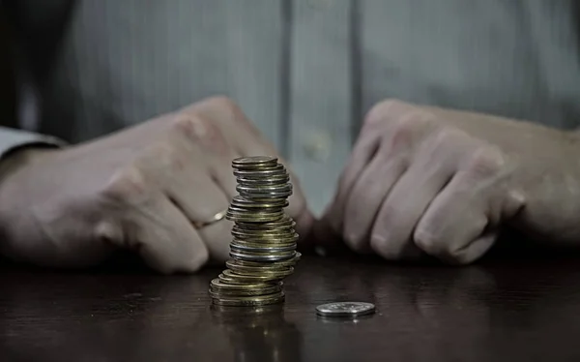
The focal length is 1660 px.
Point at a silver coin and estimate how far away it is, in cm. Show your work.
Location: (345, 309)
Opposite edges: (316, 310), (374, 308)
Span in pixels = √((374 - 316)² + (310 - 308)²) = 58 px
True span ≈ 2.0 cm
Distance = focal length × true span / span in pixels = 1660 × 2.0 / 58 = 57.2 cm
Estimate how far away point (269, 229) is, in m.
0.61
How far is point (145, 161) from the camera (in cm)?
70.5
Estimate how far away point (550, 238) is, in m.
0.72
